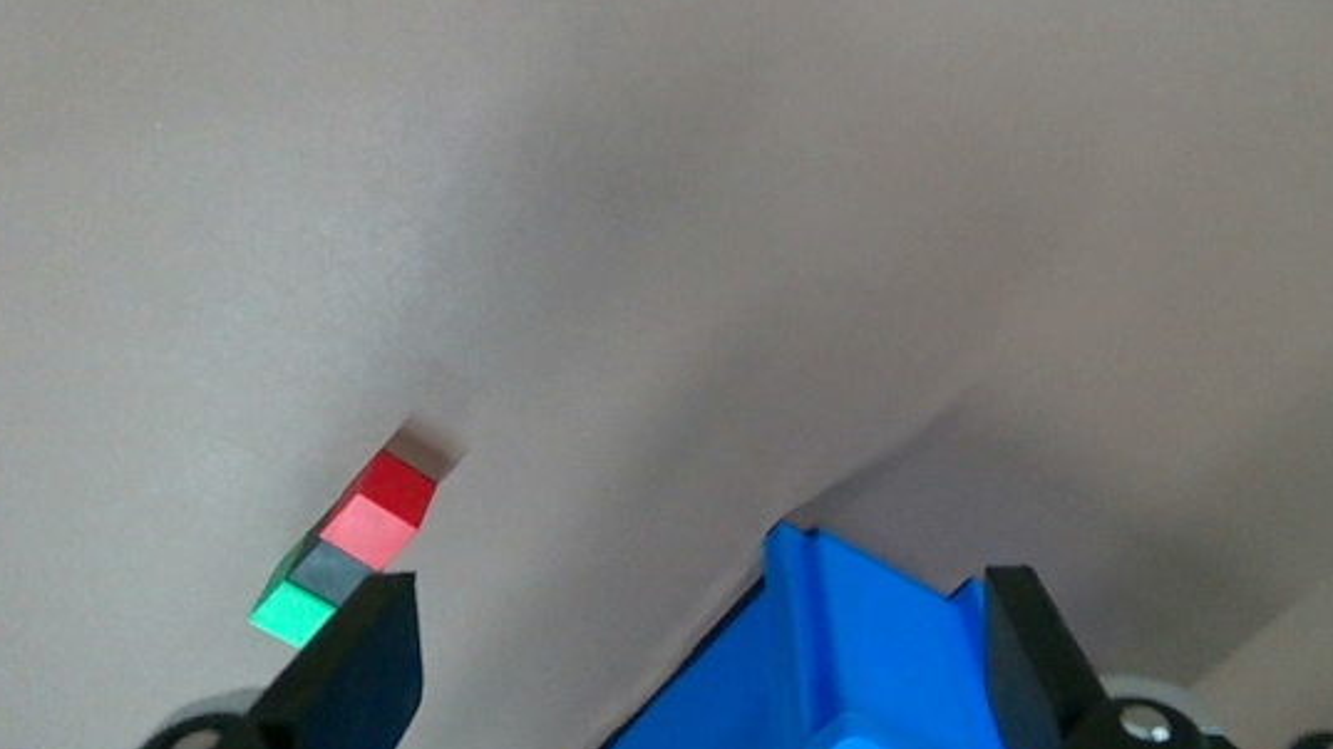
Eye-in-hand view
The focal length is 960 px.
- How far should the jaws open to grab the red cube located at (381,509)?
- 37 mm
- Depth estimate for the blue bin located at (835,708), please.
- 404 mm
- Where along the depth axis is the red cube located at (381,509), counting from the camera?
- 459 mm
